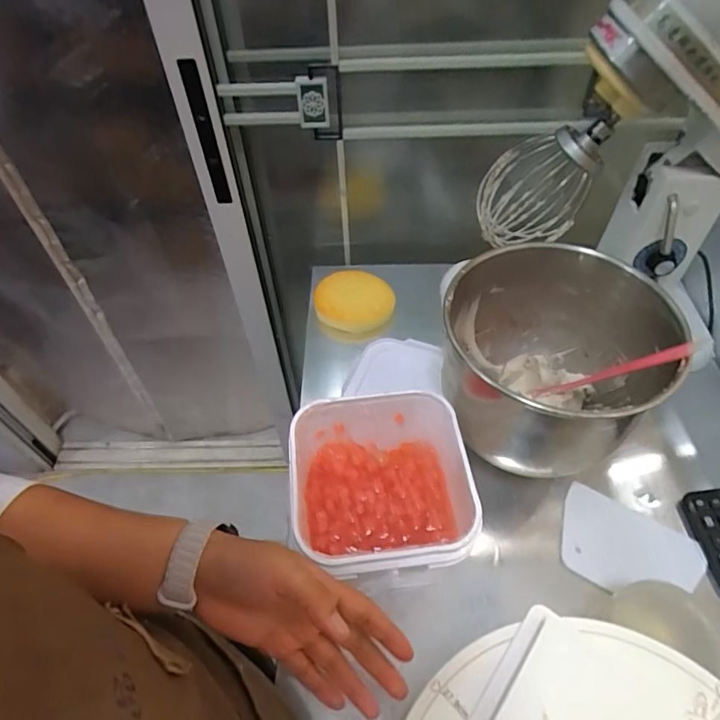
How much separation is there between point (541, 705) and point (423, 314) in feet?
1.999

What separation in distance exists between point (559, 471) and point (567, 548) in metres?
0.096

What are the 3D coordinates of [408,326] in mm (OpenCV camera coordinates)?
(85, -59, 864)

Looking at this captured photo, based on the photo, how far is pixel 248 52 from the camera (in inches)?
27.27

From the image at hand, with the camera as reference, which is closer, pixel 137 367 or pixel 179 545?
pixel 179 545

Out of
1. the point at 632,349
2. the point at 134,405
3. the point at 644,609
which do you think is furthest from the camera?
the point at 134,405

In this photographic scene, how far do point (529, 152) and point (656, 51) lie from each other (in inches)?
5.74

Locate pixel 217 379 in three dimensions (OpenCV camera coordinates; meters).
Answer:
(-0.379, 0.051, 1.318)

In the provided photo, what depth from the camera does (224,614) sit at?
13.52 inches

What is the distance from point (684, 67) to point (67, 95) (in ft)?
3.238

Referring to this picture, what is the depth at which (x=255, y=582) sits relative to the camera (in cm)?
32.6

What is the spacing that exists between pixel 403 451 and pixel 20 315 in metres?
1.109

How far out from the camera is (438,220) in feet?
3.078

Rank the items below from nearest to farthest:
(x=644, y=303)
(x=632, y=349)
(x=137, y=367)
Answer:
(x=644, y=303) → (x=632, y=349) → (x=137, y=367)

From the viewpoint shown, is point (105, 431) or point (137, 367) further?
point (105, 431)

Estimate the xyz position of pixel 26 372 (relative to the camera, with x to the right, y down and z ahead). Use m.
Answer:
(-0.939, 0.035, 1.394)

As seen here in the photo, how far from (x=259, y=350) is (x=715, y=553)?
966 mm

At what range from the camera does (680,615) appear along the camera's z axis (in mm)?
430

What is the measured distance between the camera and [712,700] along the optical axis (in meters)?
0.349

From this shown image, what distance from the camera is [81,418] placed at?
1653 mm

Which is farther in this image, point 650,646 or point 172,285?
point 172,285

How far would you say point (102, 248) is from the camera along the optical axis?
1.008m

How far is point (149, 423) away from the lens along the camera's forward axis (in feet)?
5.034
